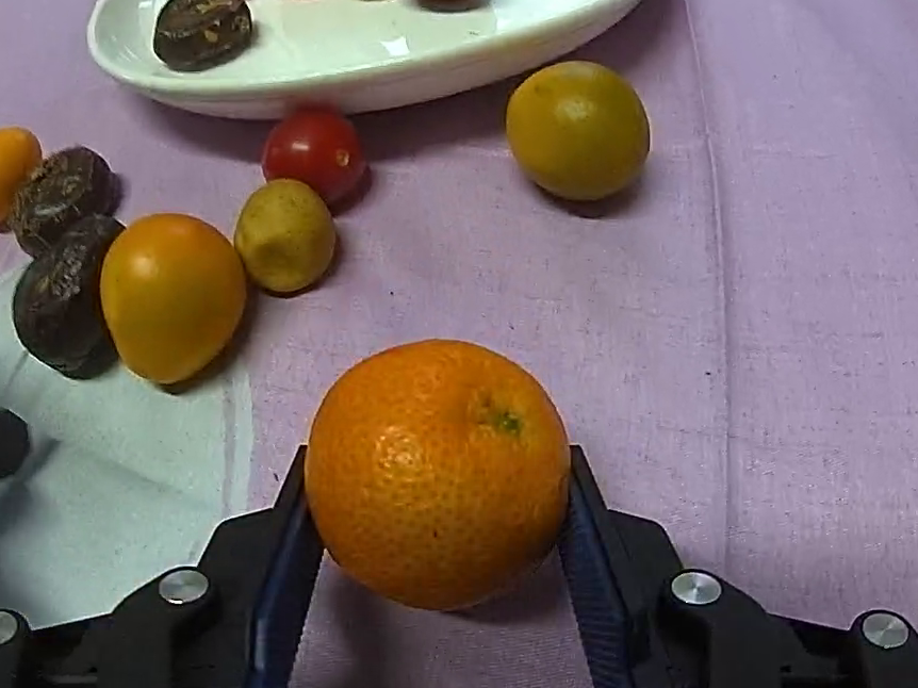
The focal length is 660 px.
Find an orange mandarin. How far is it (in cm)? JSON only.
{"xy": [436, 473], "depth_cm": 9.0}
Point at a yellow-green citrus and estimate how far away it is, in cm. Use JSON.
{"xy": [576, 130], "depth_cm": 15.8}
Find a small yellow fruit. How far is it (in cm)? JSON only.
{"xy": [285, 233], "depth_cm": 16.0}
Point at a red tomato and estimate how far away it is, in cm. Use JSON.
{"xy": [314, 152], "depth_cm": 17.5}
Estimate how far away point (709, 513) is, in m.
0.121
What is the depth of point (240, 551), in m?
0.086
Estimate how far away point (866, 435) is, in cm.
12.2
